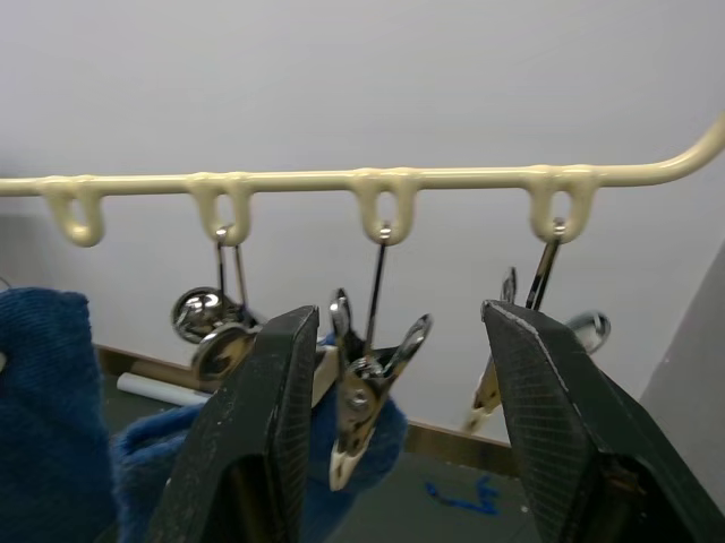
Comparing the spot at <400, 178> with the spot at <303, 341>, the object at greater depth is the spot at <400, 178>.
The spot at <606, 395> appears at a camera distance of 6.7 centimeters.
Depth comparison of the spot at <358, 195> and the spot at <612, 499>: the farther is the spot at <358, 195>.
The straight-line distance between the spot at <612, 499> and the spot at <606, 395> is 1.5 centimeters.
